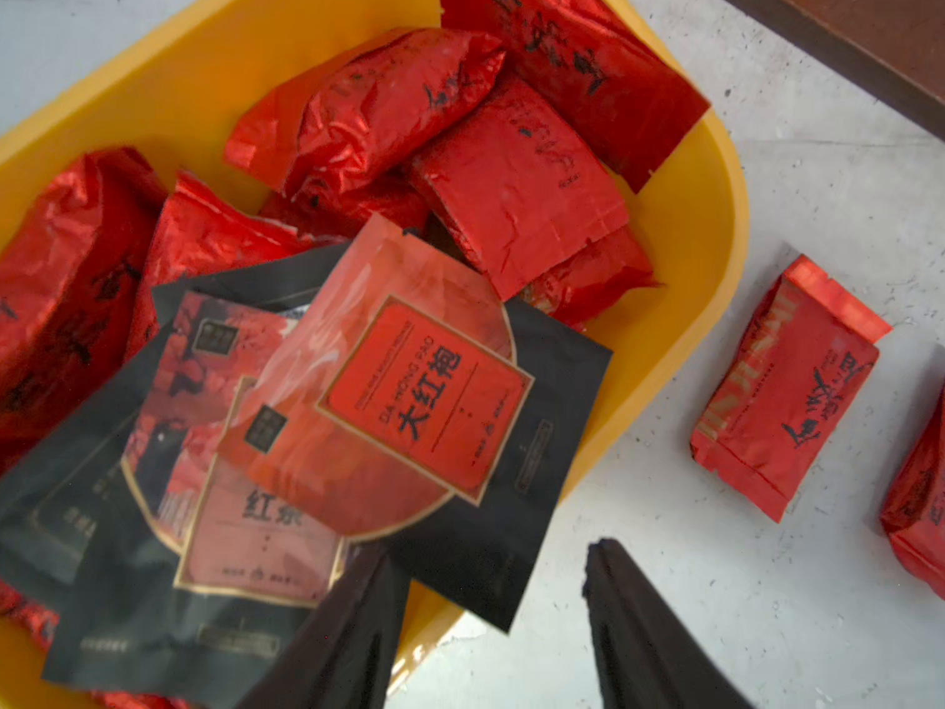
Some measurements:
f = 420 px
### If the box at column 167, row 97 were pushed directly toward the centre of the photo, which way would it move in the image, right or left?
right

### Should a person facing the camera turn left to look at the red sachet at column 797, row 376?
yes

